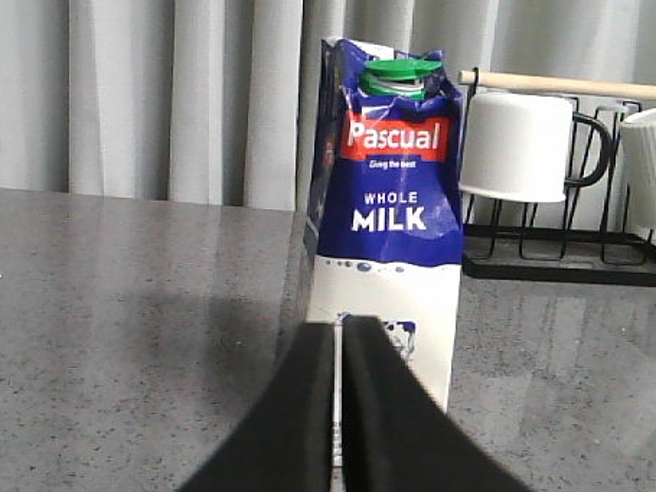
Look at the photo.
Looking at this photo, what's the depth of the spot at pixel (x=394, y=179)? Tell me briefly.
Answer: Maybe 30.6 centimeters.
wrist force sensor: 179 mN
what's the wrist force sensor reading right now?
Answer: the wrist force sensor reads 179 mN.
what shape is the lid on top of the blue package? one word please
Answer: round
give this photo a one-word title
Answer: countertop
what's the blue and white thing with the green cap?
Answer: it's a carton of pascual whole milk.
